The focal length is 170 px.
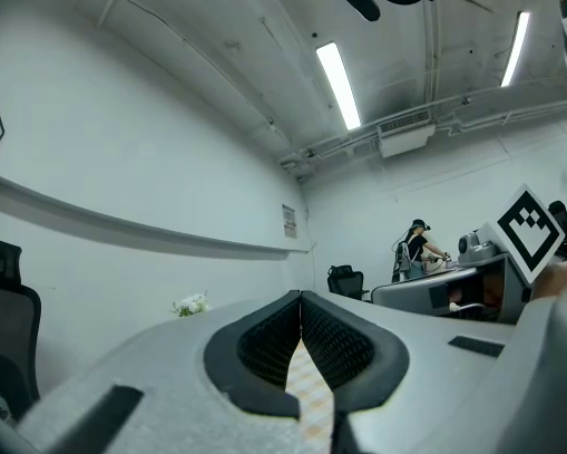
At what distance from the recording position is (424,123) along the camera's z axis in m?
1.784

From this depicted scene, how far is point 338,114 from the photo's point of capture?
205.4 cm

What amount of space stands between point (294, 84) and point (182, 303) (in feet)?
8.006

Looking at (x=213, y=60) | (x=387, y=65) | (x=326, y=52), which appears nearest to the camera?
(x=326, y=52)

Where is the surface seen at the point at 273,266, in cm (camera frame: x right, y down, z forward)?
(-14.7, 56.4, 241.1)

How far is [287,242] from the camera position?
2612mm

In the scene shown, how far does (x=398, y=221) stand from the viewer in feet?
8.237

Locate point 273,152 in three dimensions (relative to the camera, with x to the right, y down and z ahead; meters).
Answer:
(-0.188, -1.292, 2.725)

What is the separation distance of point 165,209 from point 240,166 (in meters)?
1.115

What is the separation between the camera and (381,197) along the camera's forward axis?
269.7 centimetres

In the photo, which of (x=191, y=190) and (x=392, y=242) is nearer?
(x=191, y=190)

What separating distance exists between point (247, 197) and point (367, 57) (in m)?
2.387

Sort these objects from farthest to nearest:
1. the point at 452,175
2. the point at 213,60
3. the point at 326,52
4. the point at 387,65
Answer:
the point at 452,175 → the point at 387,65 → the point at 213,60 → the point at 326,52

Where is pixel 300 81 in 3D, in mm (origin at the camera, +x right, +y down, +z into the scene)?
(183, -1830, 1661)

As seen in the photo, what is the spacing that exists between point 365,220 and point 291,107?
225.7cm

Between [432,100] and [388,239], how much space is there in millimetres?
2570

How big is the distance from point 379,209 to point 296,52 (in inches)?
105.86

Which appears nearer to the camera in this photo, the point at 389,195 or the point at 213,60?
the point at 213,60

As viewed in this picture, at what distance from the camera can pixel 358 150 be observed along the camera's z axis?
117.78 inches

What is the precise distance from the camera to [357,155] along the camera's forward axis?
2.997 metres

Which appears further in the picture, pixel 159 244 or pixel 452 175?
pixel 452 175

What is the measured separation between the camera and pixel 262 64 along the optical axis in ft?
4.620

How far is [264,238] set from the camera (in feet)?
7.026
